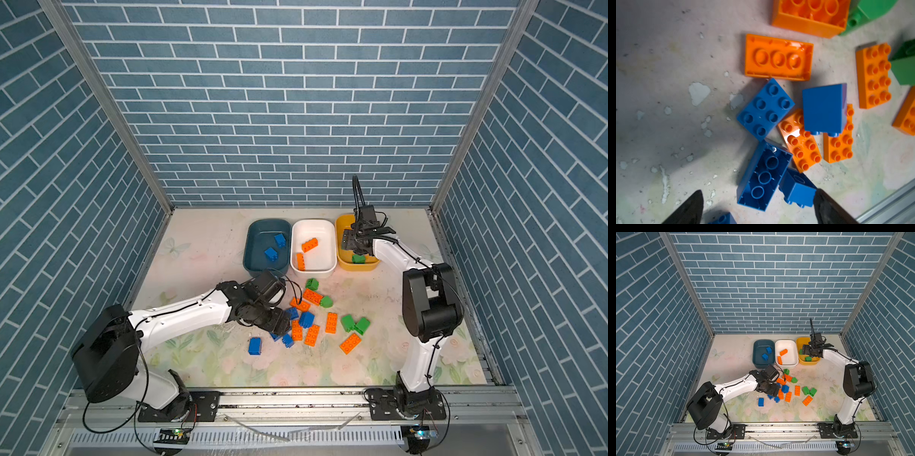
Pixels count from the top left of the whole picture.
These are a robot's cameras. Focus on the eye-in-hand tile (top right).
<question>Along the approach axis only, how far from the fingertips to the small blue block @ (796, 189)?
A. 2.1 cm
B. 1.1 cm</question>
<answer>A.</answer>
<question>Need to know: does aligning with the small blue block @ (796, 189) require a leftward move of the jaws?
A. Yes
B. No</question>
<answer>B.</answer>
